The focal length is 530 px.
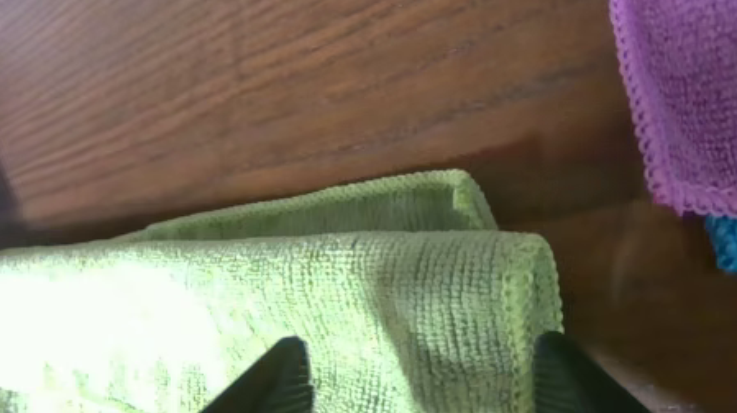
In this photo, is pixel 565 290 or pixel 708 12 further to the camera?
pixel 565 290

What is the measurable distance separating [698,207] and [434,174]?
58 mm

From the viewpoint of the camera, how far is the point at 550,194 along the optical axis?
11.7 centimetres

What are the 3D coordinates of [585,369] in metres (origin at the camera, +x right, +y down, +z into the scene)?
(0.031, 0.023, 0.075)

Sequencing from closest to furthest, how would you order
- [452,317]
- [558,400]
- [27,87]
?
[558,400], [452,317], [27,87]

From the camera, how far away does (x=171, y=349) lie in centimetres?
16.8

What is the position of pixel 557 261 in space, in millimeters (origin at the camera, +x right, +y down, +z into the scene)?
(42, 12, 115)

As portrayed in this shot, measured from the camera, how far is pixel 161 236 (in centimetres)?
19.2

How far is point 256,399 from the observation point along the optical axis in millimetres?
73

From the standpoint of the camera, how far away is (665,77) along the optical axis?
9.3 centimetres

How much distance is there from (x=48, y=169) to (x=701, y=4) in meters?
0.270

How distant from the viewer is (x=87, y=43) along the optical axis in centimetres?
24.4

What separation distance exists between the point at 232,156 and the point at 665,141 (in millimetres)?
134

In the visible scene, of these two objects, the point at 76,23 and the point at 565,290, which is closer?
the point at 565,290

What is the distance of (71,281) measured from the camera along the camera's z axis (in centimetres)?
19.1

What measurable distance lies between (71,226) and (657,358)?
0.235 metres

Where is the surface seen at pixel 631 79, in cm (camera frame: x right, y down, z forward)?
(5.0, -2.4, 9.6)

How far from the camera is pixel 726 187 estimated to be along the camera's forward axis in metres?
0.087

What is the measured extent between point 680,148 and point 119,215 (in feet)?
0.665

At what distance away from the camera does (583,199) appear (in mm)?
112

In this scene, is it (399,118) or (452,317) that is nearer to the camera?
(452,317)

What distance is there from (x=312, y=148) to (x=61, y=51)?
17.1cm

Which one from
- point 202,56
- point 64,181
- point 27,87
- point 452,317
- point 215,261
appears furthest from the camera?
point 27,87
